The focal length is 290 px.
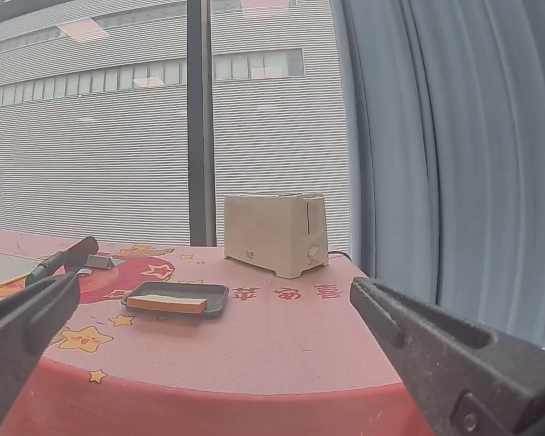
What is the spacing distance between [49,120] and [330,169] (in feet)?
4.505

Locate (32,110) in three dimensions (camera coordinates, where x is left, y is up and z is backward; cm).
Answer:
(124.9, 49.9, -112.1)

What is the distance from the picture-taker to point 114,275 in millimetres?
547

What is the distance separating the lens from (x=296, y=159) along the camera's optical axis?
1.149 m

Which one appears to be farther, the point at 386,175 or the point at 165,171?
the point at 165,171

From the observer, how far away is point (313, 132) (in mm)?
1132

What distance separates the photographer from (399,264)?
0.945 meters

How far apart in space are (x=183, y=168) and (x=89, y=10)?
39.86 inches

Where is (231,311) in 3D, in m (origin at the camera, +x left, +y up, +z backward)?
(0.058, -0.142, -0.441)

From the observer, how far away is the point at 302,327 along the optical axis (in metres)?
0.399

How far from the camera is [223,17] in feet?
3.500

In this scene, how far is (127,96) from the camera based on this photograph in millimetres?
1121

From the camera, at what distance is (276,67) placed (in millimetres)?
1095

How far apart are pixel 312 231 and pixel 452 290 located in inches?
29.74

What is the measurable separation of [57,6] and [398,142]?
71.83 inches

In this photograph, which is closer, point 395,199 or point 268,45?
point 395,199

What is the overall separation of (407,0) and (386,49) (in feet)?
0.935

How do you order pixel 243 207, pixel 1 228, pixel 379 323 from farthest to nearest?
1. pixel 1 228
2. pixel 243 207
3. pixel 379 323

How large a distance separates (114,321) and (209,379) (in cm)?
18.0

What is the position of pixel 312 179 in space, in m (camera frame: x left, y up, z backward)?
(-0.162, 0.149, -1.161)

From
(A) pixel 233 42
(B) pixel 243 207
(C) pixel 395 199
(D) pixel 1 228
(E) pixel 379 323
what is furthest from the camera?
(D) pixel 1 228

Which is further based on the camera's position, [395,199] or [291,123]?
[291,123]

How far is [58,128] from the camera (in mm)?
1139
